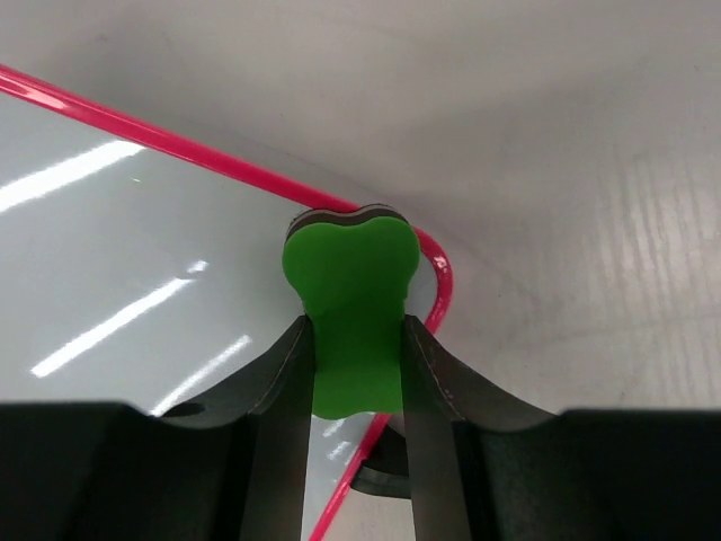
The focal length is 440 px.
Is pixel (380, 357) out past 0.1 metres from the camera? Reply YES or NO. YES
Is pixel (329, 425) out past 0.4 metres from the camera? Reply YES or NO. NO
Is pixel (406, 83) out past 0.092 metres from the camera? Reply YES or NO. YES
Is pixel (575, 295) out past 0.2 metres from the camera? Reply YES or NO. NO
Is pixel (168, 471) out past 0.02 metres from the camera? Reply YES or NO. YES
